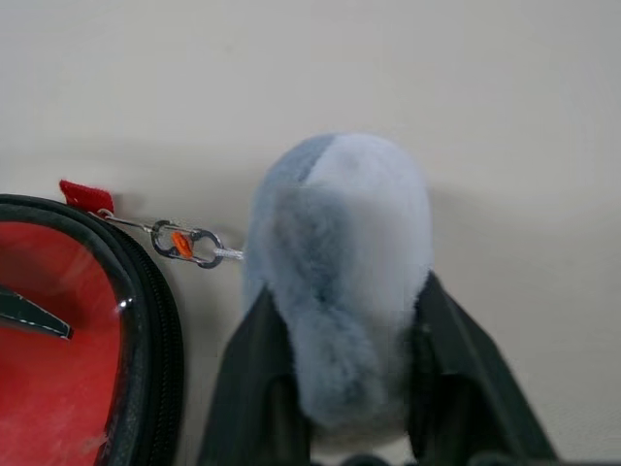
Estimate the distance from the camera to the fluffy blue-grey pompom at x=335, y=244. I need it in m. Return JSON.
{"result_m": 0.062}
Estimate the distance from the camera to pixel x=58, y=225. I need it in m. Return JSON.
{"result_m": 0.150}
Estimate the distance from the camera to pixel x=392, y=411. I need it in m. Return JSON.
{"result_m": 0.064}
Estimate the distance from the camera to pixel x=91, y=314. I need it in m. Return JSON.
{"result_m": 0.134}
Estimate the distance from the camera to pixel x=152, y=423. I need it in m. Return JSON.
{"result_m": 0.119}
